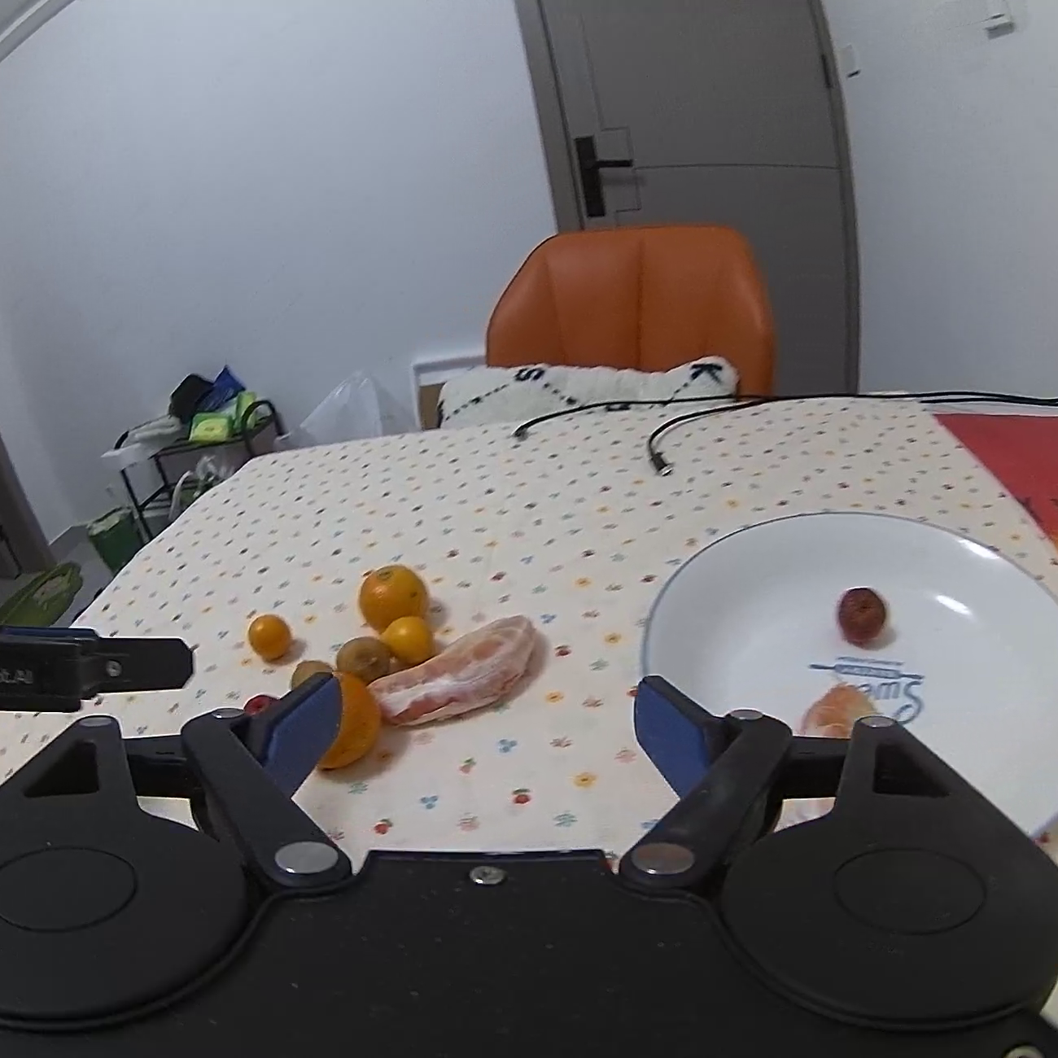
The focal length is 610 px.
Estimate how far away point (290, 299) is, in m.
1.77
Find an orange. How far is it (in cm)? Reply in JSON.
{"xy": [394, 592], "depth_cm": 31.7}
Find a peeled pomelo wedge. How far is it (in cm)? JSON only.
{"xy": [484, 662], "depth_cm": 26.9}
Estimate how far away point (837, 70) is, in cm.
110.6
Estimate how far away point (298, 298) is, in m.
1.76
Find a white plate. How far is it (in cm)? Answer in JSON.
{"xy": [981, 662], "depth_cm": 20.5}
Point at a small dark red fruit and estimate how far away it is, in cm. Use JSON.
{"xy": [864, 615], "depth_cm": 23.7}
